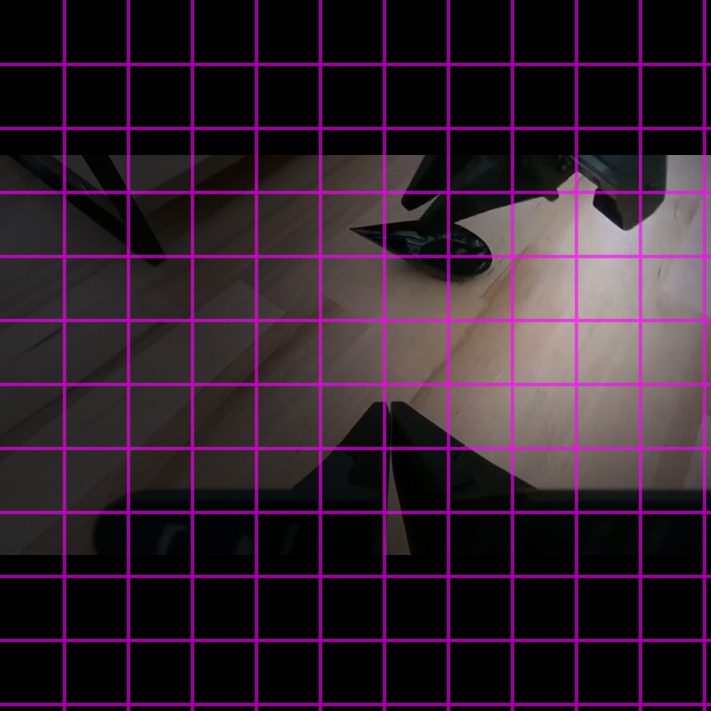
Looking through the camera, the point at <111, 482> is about 17 cm away.
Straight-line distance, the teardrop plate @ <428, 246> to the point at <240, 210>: 14 cm.
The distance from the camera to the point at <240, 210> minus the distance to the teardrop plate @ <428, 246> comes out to 4 cm.
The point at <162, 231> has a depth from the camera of 25 cm.
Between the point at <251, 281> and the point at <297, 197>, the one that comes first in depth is the point at <251, 281>.
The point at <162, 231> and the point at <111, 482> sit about 17 cm from each other.
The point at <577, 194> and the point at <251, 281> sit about 28 cm from each other.
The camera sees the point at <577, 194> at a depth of 30 cm.
